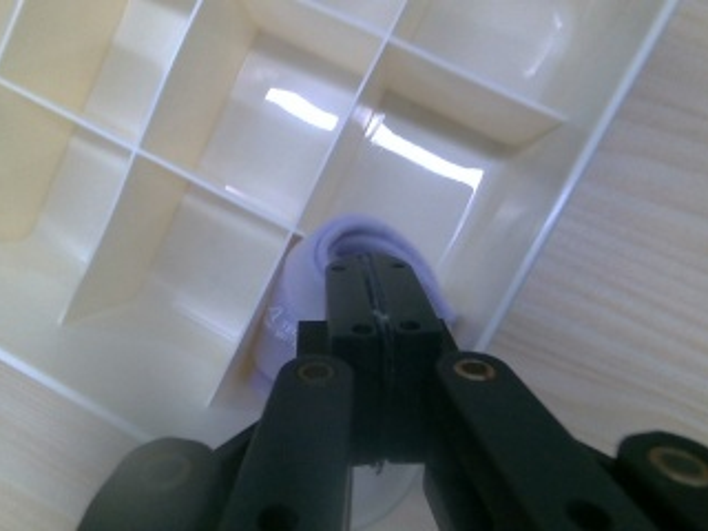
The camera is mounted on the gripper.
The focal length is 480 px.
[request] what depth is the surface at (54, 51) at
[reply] Approximately 17.0 centimetres
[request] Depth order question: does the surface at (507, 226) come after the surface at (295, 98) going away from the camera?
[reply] No
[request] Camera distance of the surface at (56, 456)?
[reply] Approximately 21.1 centimetres
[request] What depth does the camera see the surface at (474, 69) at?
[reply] Approximately 18.6 centimetres
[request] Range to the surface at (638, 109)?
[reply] Approximately 18.4 centimetres
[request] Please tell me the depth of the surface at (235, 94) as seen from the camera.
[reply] Approximately 19.2 centimetres
